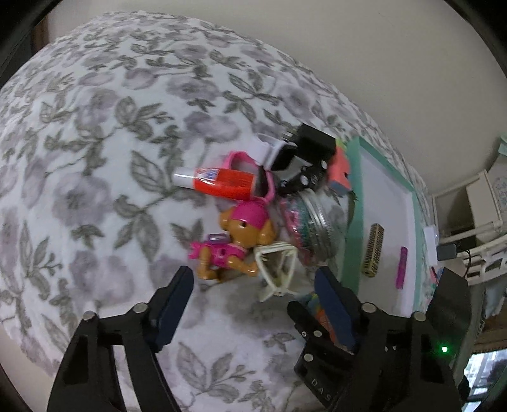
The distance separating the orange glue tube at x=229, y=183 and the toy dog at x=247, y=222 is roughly 3.6 centimeters.
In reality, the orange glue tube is 2.4 centimeters wide.
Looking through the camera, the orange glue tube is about 16.2 centimeters away.
